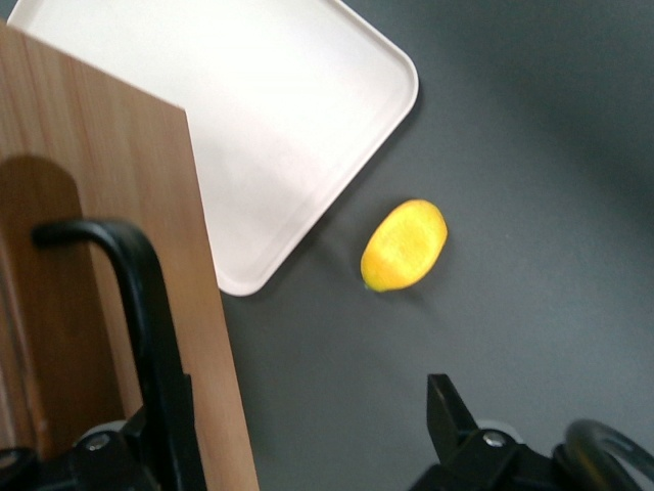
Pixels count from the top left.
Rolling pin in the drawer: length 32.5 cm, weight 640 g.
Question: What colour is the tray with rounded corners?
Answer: The tray is white.

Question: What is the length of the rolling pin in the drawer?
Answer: The rolling pin is 32.5 cm long.

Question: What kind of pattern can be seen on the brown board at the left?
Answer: It has a wood grain pattern.

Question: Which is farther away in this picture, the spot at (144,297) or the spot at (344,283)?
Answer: spot at (344,283)

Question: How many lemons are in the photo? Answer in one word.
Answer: One

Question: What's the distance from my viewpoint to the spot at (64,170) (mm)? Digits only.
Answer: 140

